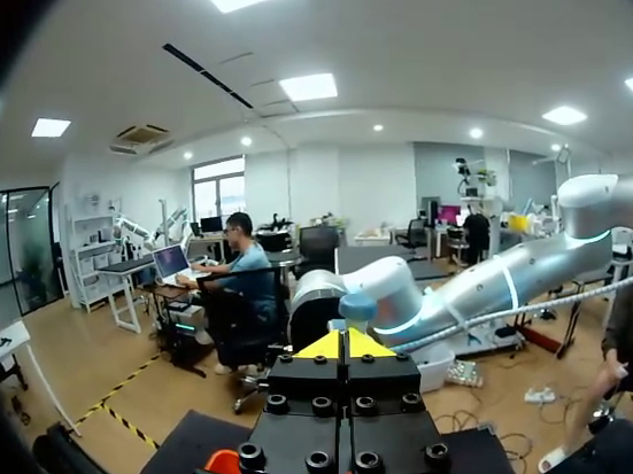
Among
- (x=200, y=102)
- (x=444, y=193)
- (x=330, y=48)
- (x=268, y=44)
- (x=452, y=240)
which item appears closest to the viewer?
(x=268, y=44)

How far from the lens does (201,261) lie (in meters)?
2.07

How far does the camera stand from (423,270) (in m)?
1.55

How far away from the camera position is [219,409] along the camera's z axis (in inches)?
48.20

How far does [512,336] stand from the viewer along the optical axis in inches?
56.39

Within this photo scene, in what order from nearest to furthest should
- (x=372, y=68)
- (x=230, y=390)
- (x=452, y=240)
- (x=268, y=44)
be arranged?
(x=230, y=390) → (x=268, y=44) → (x=372, y=68) → (x=452, y=240)

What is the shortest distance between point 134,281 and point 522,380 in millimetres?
5342

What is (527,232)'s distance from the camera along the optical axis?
2.80 meters

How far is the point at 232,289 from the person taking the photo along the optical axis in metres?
1.11

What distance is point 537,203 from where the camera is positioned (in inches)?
155.91

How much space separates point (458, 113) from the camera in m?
2.85

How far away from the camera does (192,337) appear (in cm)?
203.4

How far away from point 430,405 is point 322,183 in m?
4.32

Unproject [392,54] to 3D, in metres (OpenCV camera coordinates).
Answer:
(0.653, -1.737, 1.741)

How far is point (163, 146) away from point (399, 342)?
4684 mm

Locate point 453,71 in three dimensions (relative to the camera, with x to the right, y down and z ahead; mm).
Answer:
(1385, -1794, 1846)

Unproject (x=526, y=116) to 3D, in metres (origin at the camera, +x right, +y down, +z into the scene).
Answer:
(3.149, -1.930, 2.344)

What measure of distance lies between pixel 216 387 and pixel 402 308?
1738mm

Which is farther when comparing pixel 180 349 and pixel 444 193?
pixel 444 193

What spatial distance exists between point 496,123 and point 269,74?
136.26 inches

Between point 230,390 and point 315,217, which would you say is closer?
point 230,390

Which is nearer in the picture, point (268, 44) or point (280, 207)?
point (268, 44)

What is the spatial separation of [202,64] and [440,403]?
3260mm
